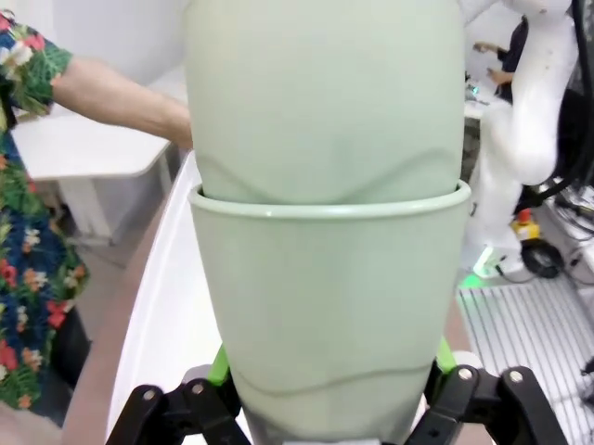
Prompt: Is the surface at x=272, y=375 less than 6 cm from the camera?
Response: No.

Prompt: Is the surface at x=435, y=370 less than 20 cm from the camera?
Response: Yes.

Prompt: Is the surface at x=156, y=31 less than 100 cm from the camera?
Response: No.

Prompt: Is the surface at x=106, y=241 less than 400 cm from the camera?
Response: Yes.

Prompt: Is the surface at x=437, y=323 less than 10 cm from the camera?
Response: Yes.

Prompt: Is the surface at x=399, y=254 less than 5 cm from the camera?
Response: No.

